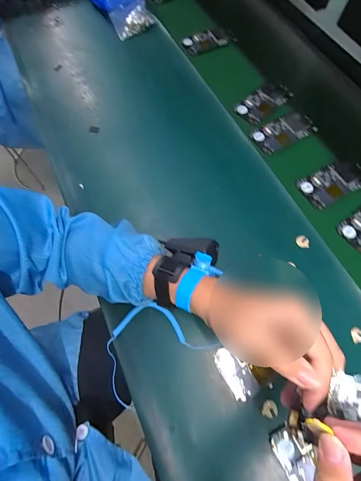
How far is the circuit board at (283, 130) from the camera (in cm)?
53.2
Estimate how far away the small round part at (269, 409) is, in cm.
34.7
